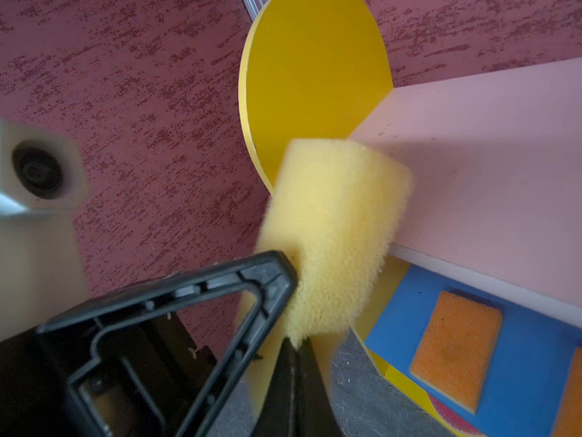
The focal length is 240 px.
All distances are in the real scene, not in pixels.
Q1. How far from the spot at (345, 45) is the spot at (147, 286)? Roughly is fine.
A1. About 25 cm

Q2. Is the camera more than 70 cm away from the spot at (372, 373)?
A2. No

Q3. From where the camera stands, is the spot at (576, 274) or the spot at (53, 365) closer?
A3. The spot at (53, 365)

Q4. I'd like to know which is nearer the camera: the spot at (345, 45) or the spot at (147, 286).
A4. The spot at (147, 286)

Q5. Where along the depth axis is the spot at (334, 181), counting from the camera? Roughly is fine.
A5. About 8 cm

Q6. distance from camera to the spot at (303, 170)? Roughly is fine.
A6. About 9 cm

